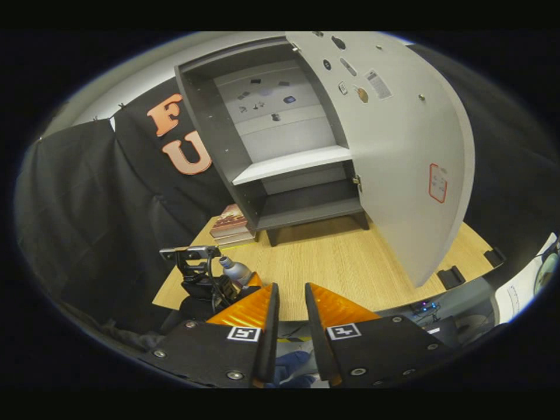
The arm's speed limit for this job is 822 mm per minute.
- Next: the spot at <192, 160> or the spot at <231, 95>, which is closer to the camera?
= spot at <231, 95>
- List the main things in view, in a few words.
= Cabinet, table, books, bottle, black curtains, orange letters, gripper
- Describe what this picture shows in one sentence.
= A wide-angle view past a gripper's two jaws shows a grey cabinet with its door open on a wooden table, with black curtains behind it.
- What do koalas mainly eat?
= Koalas mainly eat eucalyptus leaves.
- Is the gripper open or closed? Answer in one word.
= Open
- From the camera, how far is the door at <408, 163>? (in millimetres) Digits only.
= 227
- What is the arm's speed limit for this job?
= The arm's speed limit is 822 mm per minute.
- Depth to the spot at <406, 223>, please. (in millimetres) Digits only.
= 297
